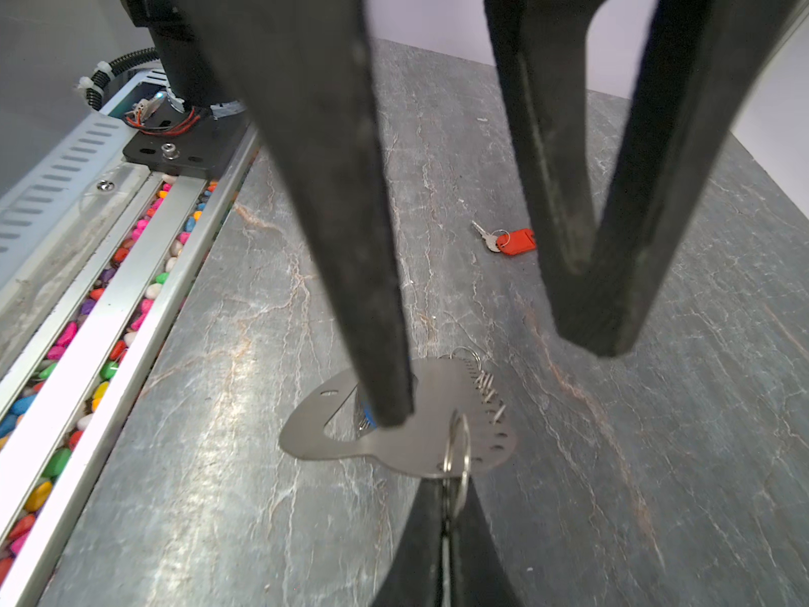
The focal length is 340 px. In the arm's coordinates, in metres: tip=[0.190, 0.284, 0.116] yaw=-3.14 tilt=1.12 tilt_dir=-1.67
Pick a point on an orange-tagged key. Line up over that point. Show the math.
Orange-tagged key: pixel (513, 243)
Going straight down, the gripper lands at: (438, 486)
Error right in the image: about 0.092 m
Error up in the image: about 0.205 m
Image right, in the arm's axes = (cos(yaw), sin(yaw)) = (cos(-3.14), sin(-3.14)) = (-1.000, -0.002)
Image up, in the arm's axes = (-sin(yaw), cos(yaw)) = (0.002, -1.000)
Move = error right * image right + error up * image up = 0.092 * (-1.000, -0.002) + 0.205 * (0.002, -1.000) = (-0.092, -0.205) m
Target = tip + move = (0.190, 0.284) + (-0.092, -0.205) = (0.098, 0.079) m
Distance to move = sqrt((-0.092)^2 + (-0.205)^2) = 0.225 m
Lined up already (within 0.02 m)? 0.225 >= 0.02, so no
